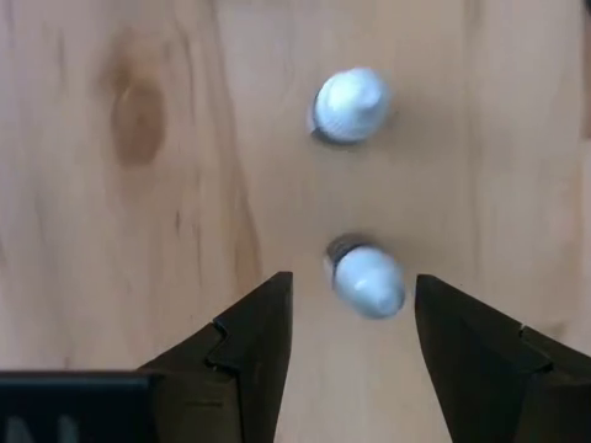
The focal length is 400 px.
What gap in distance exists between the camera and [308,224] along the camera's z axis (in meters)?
0.14

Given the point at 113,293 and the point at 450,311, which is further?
the point at 113,293

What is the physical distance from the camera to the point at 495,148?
0.14m

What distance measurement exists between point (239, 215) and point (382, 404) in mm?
91

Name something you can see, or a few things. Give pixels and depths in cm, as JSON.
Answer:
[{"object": "small white-capped food coloring bottle", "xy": [366, 277], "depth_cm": 10.2}]

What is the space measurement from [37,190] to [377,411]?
0.472 ft

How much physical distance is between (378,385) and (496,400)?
92 mm

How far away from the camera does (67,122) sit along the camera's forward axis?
0.13 m

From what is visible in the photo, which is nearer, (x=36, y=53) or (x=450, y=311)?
(x=450, y=311)

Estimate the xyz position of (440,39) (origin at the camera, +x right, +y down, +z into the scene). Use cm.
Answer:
(5.1, -6.4, 13.6)

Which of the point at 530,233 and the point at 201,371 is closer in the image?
the point at 201,371

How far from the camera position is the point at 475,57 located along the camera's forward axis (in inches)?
5.42

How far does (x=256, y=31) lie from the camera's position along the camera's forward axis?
13.3 centimetres

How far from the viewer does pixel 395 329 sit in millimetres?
149

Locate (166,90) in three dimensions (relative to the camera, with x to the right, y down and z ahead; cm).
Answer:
(-4.2, -4.3, 13.3)

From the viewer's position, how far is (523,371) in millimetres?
58

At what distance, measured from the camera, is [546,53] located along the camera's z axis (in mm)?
138

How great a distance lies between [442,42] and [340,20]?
3.7 cm
